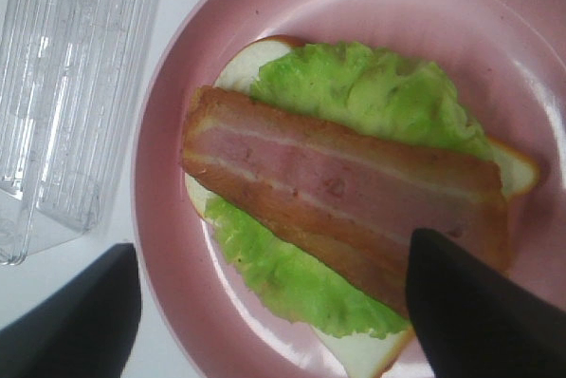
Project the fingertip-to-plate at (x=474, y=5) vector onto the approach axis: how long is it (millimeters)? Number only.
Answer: 77
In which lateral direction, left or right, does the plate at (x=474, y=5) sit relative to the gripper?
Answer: right
